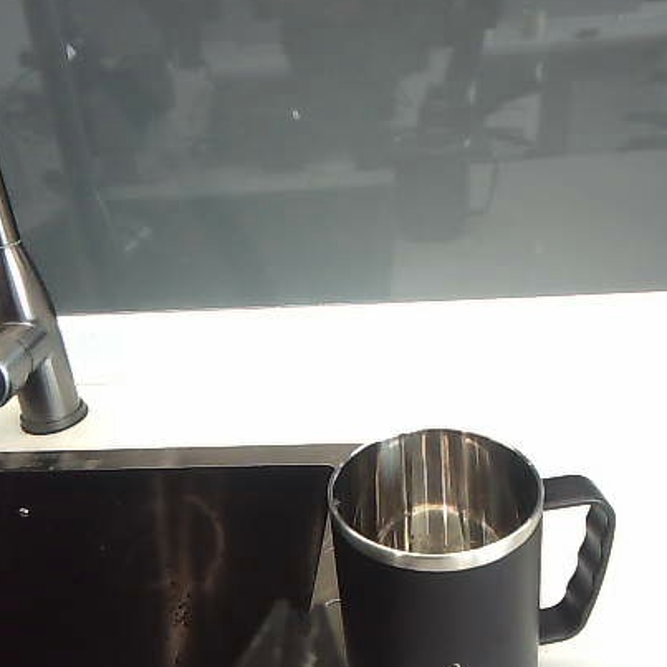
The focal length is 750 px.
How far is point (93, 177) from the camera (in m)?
0.575
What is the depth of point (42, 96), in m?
0.548
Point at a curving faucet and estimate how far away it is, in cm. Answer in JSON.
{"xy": [20, 361], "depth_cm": 51.0}
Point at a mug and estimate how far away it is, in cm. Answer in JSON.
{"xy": [436, 510], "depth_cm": 32.9}
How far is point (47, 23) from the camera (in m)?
0.526
